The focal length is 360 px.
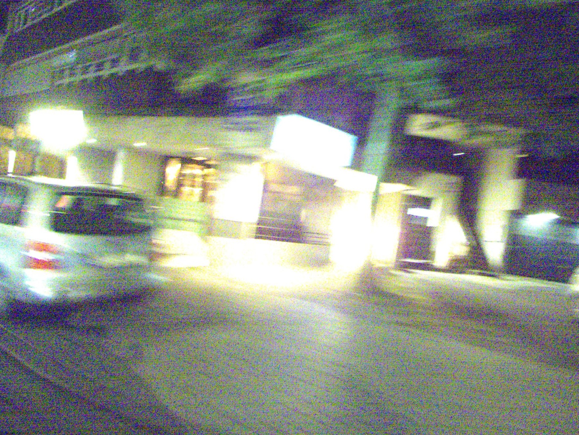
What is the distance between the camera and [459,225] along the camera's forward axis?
16357 mm

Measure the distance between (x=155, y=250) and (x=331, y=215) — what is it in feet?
28.5

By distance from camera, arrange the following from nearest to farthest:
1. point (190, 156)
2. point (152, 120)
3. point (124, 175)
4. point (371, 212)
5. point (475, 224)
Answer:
point (371, 212)
point (152, 120)
point (190, 156)
point (124, 175)
point (475, 224)

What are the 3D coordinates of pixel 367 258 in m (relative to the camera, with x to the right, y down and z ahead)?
(1.63, 0.81, 7.29)

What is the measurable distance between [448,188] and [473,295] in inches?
305

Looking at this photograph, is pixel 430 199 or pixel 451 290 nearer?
pixel 451 290

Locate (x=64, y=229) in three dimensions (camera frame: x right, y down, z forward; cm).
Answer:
(-245, 13, 409)

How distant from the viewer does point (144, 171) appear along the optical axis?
1229 centimetres

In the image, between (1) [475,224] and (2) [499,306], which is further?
(1) [475,224]

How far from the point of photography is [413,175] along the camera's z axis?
9.66 meters

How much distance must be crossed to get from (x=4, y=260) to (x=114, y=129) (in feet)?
23.1

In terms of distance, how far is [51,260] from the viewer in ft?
12.9

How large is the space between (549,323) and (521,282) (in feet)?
19.7

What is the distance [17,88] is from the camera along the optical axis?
19.8m

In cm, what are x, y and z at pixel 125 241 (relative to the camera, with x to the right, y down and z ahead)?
(-197, 28, 444)

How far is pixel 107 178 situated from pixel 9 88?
35.6 ft

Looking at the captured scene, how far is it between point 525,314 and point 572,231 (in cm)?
819

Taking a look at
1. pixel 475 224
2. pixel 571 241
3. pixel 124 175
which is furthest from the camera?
pixel 475 224

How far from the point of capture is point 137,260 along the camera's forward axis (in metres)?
4.67

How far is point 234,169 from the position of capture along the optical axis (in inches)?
332

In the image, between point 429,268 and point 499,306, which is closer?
point 499,306

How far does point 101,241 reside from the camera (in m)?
4.24

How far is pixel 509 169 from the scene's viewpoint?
13822 millimetres
